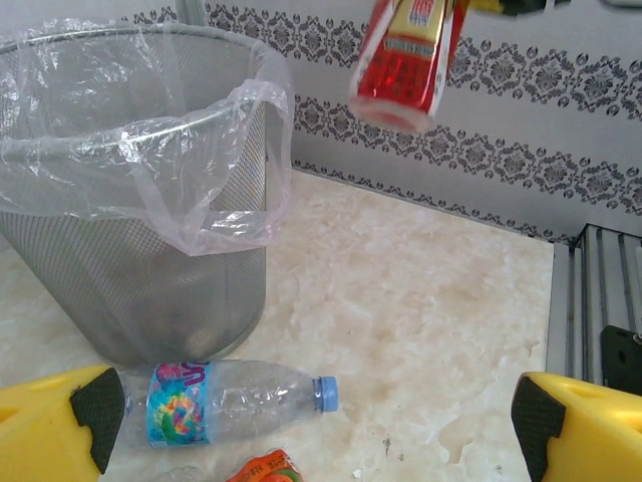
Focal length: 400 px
From the viewpoint of this photo, the blue-capped bottle at pixel (232, 403) is 334 mm away.
Relative to the camera, the point at (590, 102) sits at a depth of 520 mm.
From the lens, the point at (265, 314) is about 477 mm away.
